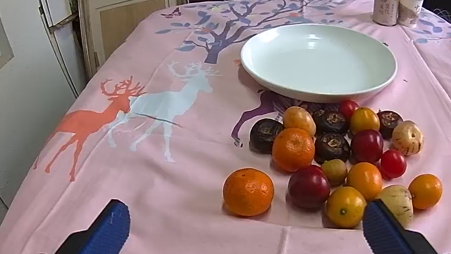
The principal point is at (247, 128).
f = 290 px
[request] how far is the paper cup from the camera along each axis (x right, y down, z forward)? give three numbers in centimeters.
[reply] 40.3, -29.9, 56.6
